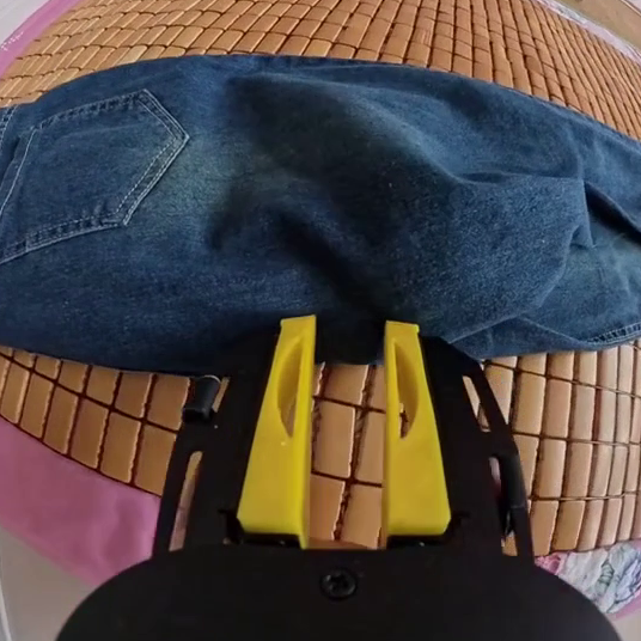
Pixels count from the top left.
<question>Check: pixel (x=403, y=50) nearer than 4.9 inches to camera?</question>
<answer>nope</answer>
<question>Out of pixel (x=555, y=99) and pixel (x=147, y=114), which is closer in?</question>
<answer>pixel (x=147, y=114)</answer>
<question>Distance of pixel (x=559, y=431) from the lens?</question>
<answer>6.8 inches</answer>
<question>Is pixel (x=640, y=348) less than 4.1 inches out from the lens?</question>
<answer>nope</answer>
